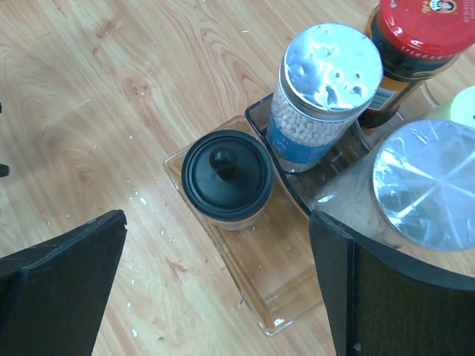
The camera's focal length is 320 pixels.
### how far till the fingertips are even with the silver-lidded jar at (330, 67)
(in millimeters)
approx. 81 millimeters

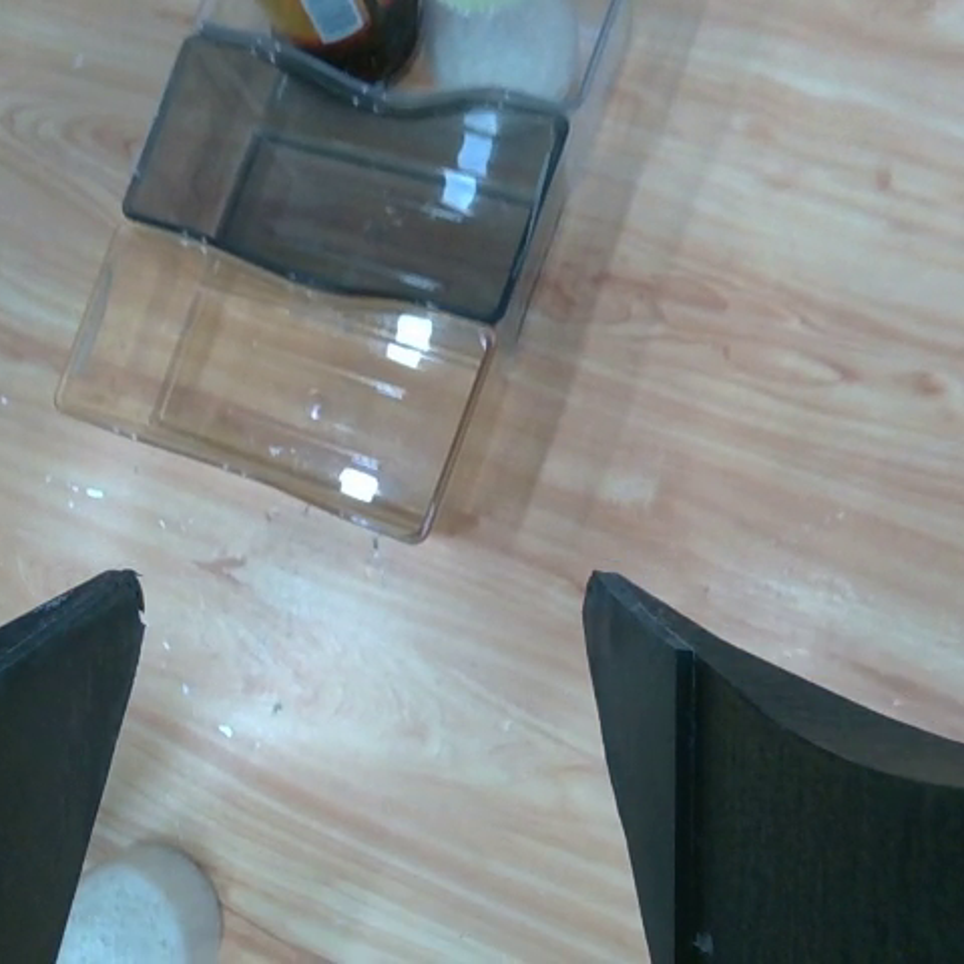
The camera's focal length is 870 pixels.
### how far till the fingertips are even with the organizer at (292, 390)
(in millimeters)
approx. 198 millimeters

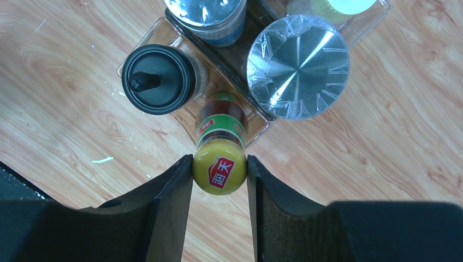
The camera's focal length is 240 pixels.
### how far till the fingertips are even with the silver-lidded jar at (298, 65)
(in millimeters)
approx. 49 millimeters

